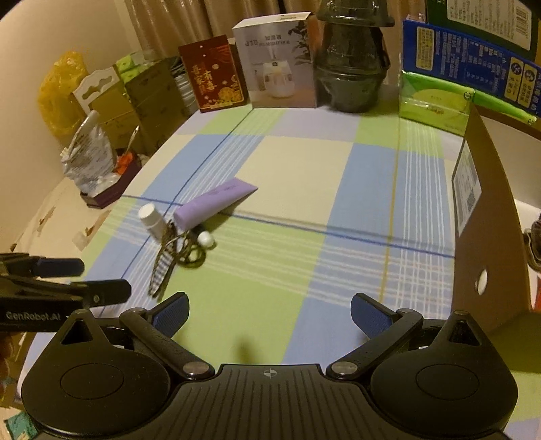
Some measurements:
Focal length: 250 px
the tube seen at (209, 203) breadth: 2.7cm
